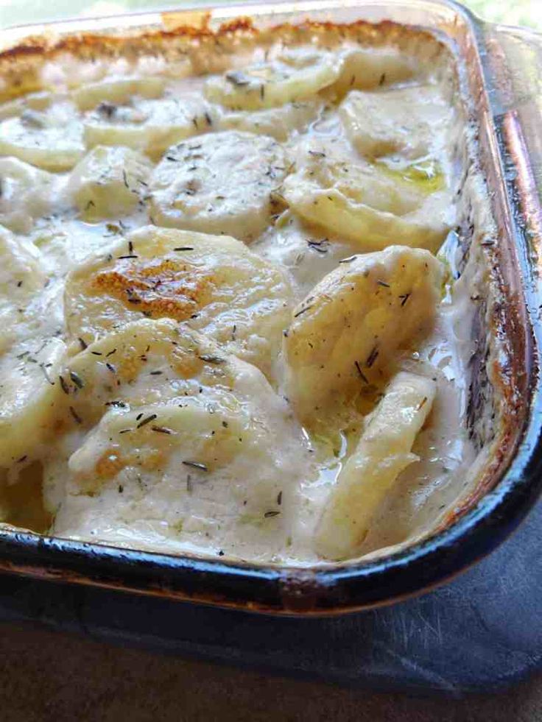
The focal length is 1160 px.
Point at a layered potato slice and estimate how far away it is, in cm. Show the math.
Position in the image: (174, 444)
Opposite edges: (68, 396), (291, 497)
Apparent size = sqrt((291 - 68)**2 + (497 - 396)**2) = 245 px
Physical size ~ 6.0 cm
Depth = focal length * physical size / apparent size = 1160 * 6.0 / 245 = 28.4 cm
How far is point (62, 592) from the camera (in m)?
0.271
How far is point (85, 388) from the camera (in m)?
0.299
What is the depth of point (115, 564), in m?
0.239
